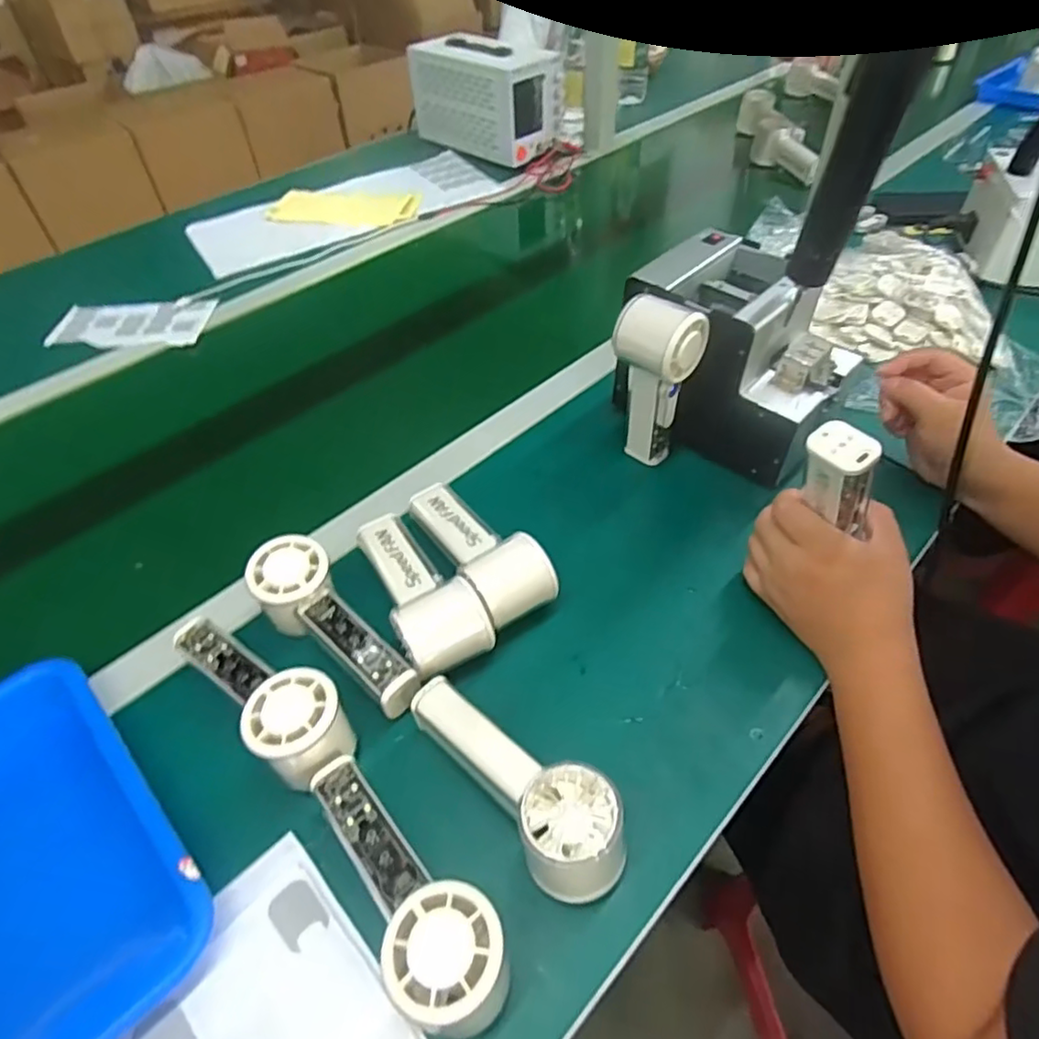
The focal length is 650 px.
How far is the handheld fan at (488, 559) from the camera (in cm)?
51.7
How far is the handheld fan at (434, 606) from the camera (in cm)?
49.3
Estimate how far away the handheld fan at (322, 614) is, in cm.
46.3
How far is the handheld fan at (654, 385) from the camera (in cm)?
56.3
